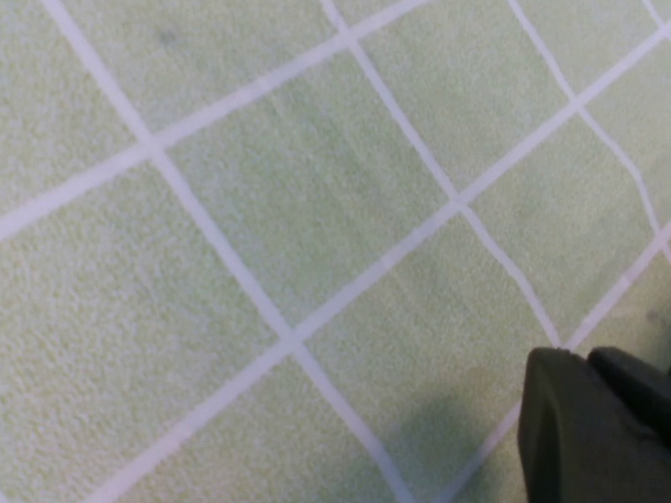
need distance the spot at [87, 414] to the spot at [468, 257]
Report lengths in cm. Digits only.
7.7
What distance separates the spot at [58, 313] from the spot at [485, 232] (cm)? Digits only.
8.3
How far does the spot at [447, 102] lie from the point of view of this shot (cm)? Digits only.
14.2
